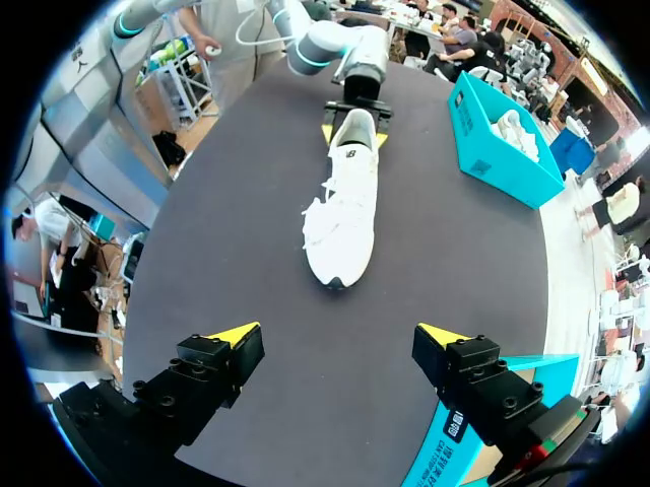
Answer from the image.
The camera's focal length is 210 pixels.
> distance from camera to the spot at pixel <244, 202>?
36.4 centimeters
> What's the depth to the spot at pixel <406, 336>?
31.2 centimeters
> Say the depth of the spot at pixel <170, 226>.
33.8 centimeters
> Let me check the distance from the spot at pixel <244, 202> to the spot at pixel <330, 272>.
22.0 centimeters
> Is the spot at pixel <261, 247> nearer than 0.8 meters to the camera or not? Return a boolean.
true
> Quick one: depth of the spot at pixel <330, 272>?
27.9 centimeters
